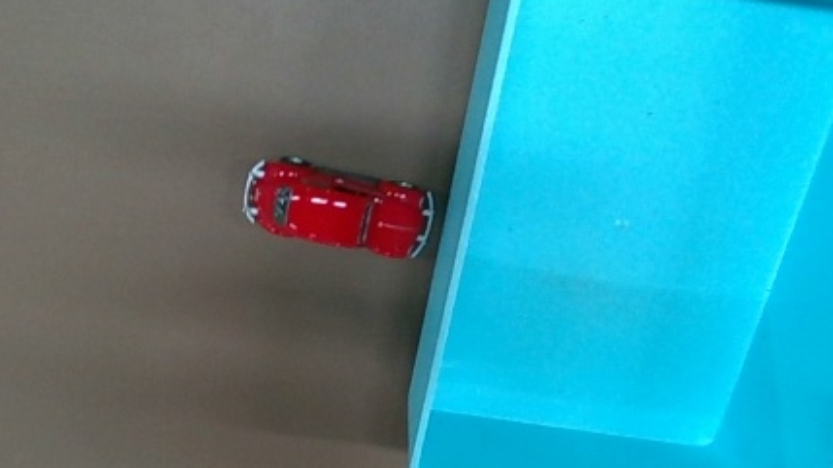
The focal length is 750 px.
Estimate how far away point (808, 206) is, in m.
0.464
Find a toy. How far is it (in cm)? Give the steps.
Location: (301, 199)
Edge pixels: (244, 188), (431, 224)
Size in the image = √((431 - 244)² + (224 - 188)²) = 190 px
Actual size ≈ 11.7 cm
Distance from the camera = focal length × actual size / size in the image = 750 × 11.7 / 190 = 46.2 cm
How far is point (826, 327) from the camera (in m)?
0.436
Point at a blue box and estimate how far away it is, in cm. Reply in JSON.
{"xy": [682, 274], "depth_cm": 48.7}
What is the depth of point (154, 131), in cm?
46.6
